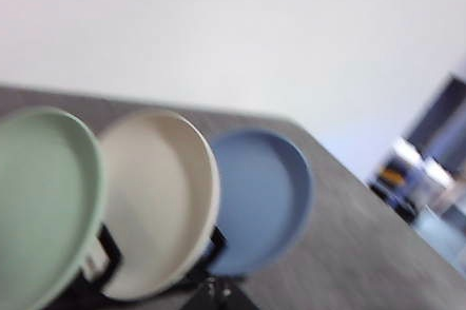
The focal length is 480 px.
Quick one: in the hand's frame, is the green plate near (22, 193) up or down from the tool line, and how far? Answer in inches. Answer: 3.1 down
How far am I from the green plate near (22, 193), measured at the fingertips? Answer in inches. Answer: 14.0
